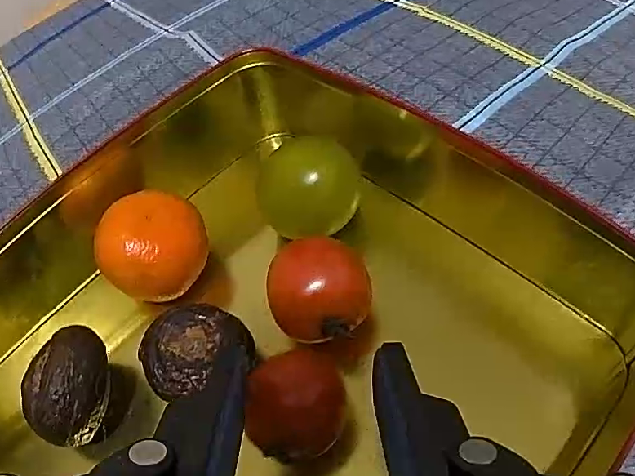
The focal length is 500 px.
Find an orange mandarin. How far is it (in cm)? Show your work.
Pixel: (152, 246)
Endpoints: (123, 292), (179, 196)
Apparent span = sqrt((179 - 123)^2 + (292 - 196)^2) = 111 px
Physical span: about 3.8 cm
Depth = focal length * physical span / apparent span = 500 * 3.8 / 111 = 17.1 cm
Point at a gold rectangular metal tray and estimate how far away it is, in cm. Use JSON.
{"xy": [597, 263], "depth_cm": 12.3}
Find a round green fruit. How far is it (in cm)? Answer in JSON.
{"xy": [311, 185], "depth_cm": 16.2}
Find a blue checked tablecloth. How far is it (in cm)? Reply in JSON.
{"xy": [556, 18], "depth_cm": 24.9}
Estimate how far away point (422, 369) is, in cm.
14.8
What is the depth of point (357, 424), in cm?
14.2
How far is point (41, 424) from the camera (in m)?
0.133
